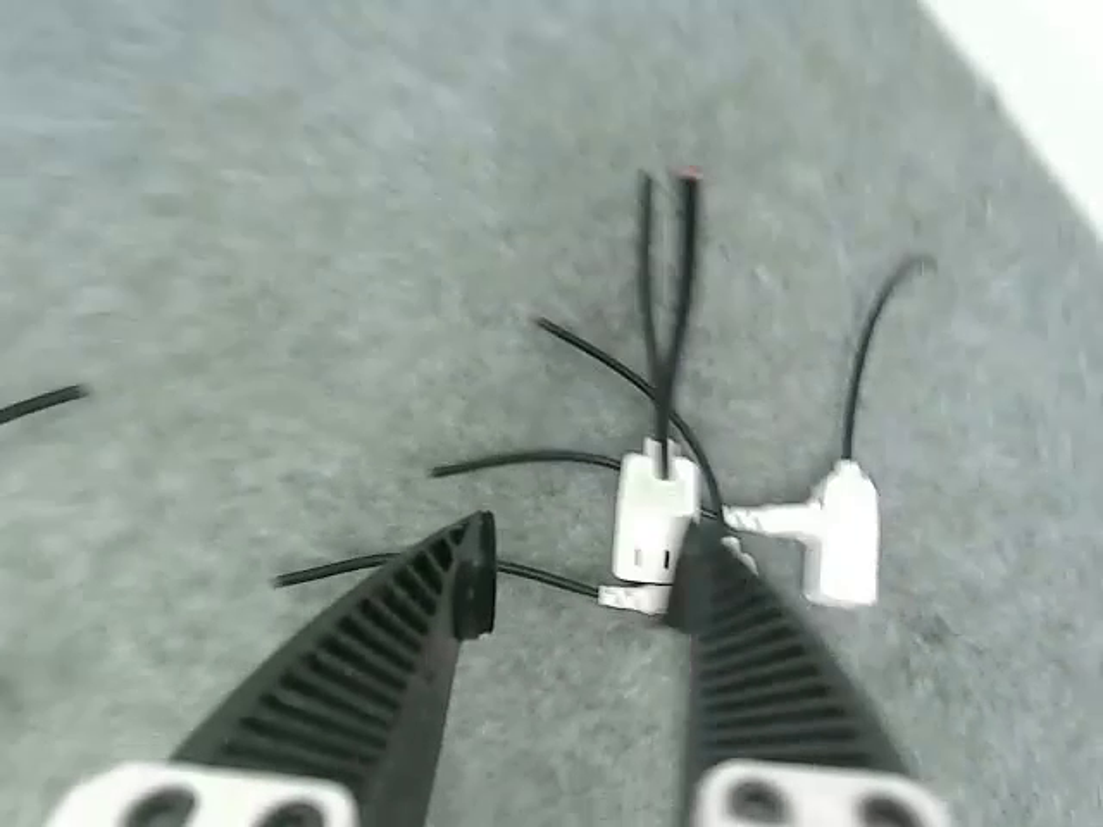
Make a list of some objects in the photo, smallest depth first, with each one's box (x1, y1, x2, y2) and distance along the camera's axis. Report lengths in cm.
black wire: [272, 553, 598, 600], 30.0 cm
black wire: [0, 384, 90, 424], 30.7 cm
black wire: [653, 171, 700, 469], 34.6 cm
black wire: [636, 172, 669, 479], 35.0 cm
black wire: [841, 255, 938, 460], 36.7 cm

